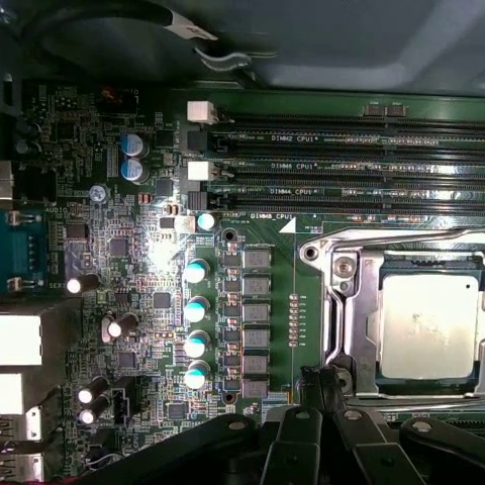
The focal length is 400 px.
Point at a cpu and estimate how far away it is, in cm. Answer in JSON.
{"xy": [429, 327], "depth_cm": 16.0}
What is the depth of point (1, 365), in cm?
13.3
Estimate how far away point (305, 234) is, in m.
0.16
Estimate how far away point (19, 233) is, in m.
0.15
